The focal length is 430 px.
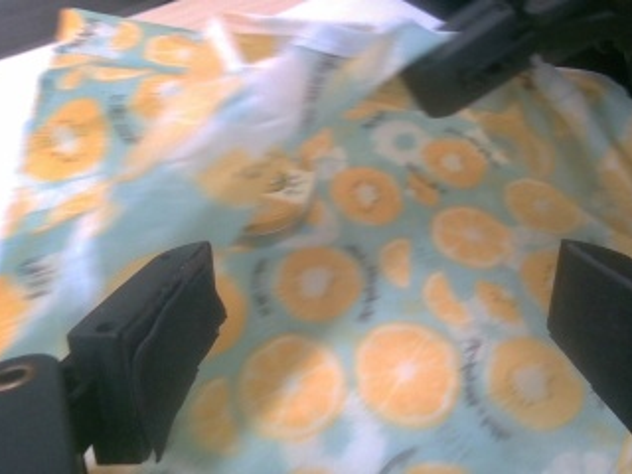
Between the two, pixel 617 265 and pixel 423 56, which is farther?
pixel 423 56

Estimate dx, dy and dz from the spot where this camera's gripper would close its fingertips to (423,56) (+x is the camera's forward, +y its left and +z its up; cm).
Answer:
(3.0, -2.0, 6.9)

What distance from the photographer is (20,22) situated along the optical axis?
1433 mm

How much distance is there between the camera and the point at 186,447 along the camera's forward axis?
18.0 centimetres

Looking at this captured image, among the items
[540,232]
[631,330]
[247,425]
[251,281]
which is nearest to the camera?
[631,330]

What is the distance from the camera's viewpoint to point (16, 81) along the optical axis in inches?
13.03

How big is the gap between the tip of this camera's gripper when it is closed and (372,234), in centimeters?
14.1

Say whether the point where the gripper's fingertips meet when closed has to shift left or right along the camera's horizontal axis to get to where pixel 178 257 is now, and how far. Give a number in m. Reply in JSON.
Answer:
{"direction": "left", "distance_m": 0.042}

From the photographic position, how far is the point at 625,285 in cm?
7.3

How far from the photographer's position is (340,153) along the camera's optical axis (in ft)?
0.94

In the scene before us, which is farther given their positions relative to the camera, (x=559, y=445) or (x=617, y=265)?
(x=559, y=445)

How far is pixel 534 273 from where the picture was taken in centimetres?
24.5

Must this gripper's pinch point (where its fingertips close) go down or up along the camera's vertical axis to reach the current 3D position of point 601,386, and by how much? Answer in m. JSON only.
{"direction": "down", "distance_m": 0.022}

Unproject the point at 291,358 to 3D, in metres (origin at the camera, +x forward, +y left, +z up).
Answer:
(0.207, 0.012, -0.058)

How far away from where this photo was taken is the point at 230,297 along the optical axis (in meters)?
0.22

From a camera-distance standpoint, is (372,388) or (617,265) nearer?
(617,265)

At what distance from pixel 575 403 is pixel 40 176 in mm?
278

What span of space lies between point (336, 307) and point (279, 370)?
0.04m

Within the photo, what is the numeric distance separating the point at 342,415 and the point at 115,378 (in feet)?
0.51

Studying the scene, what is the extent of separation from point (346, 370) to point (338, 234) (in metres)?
0.08

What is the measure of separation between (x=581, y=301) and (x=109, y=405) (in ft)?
0.28

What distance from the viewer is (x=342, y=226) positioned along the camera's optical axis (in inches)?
9.98

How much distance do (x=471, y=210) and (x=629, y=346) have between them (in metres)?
0.20

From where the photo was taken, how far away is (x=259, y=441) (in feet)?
0.61

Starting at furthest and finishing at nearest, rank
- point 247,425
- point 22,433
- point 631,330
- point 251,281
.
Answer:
point 251,281 > point 247,425 > point 631,330 > point 22,433

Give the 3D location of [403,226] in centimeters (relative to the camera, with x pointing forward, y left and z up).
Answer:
(25.8, -5.4, 0.7)

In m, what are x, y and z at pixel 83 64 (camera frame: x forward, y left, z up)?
(0.291, 0.153, 0.114)
